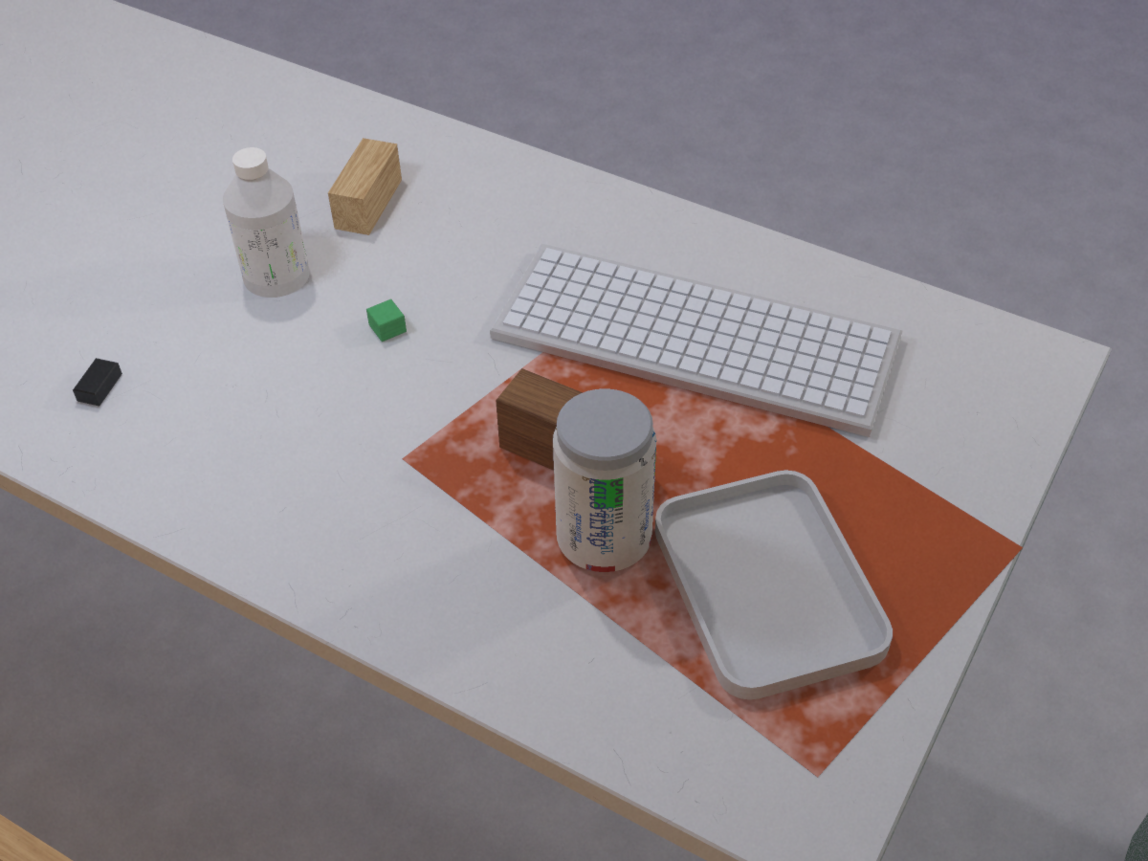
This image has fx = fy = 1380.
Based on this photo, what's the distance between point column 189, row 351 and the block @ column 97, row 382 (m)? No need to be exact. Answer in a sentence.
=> The block @ column 97, row 382 lies at a distance from point column 189, row 351 of about 0.1 m.
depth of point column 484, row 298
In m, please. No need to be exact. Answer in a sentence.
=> Seen from the camera, point column 484, row 298 lies at a depth of 1.3 m.
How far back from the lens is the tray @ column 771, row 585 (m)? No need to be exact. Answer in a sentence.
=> The camera depth at the tray @ column 771, row 585 is 1.1 m.
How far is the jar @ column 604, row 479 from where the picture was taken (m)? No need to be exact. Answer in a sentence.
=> The camera depth at the jar @ column 604, row 479 is 1.0 m.
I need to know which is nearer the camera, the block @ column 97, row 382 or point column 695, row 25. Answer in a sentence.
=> Of the block @ column 97, row 382 and point column 695, row 25, the shallower in depth is the block @ column 97, row 382.
